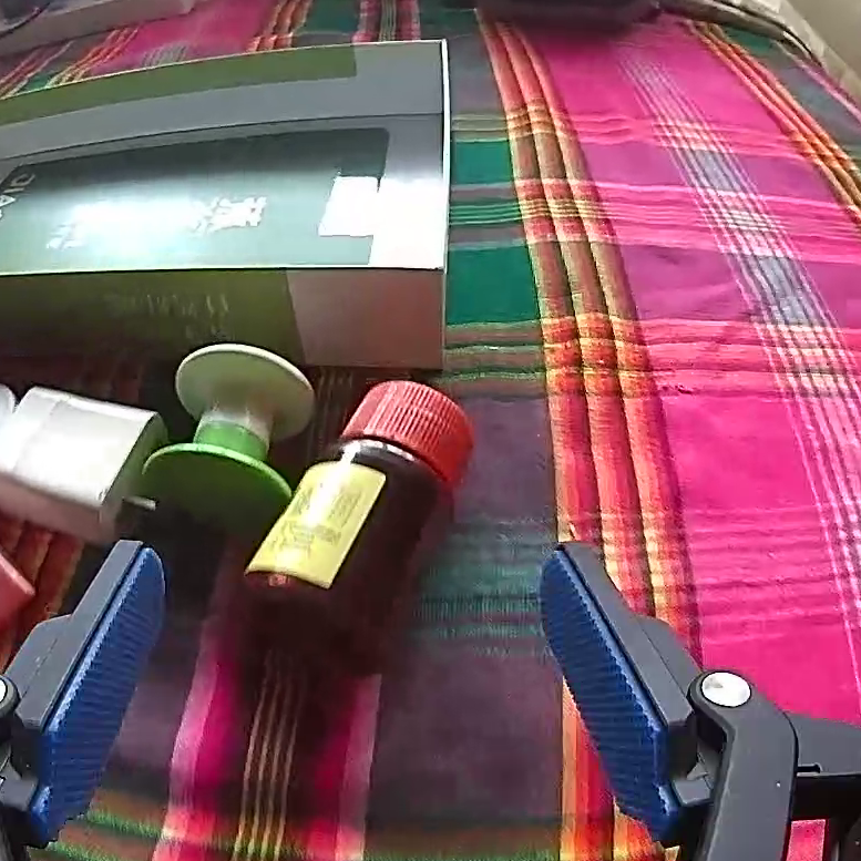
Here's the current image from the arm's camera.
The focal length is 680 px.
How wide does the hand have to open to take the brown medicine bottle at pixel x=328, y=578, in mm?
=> 26
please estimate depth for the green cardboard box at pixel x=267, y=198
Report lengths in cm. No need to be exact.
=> 25
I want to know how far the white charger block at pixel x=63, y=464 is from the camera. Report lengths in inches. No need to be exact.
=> 6
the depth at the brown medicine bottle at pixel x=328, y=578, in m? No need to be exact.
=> 0.11
